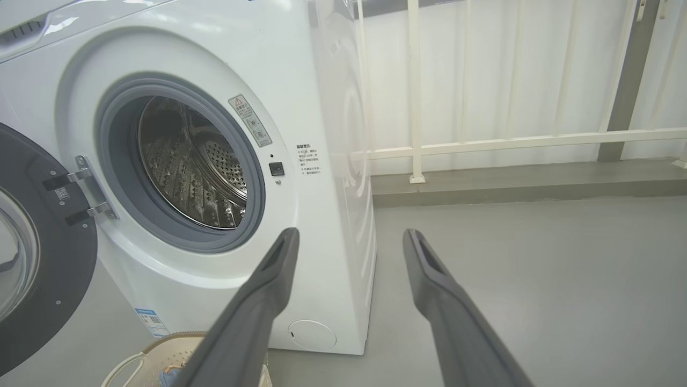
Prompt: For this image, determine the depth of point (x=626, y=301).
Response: ~621 mm

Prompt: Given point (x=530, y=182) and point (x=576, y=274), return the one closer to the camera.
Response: point (x=576, y=274)

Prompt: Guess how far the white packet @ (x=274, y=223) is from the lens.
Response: not in view

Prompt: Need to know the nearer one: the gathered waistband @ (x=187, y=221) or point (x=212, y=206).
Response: gathered waistband not found

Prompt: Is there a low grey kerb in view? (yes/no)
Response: yes

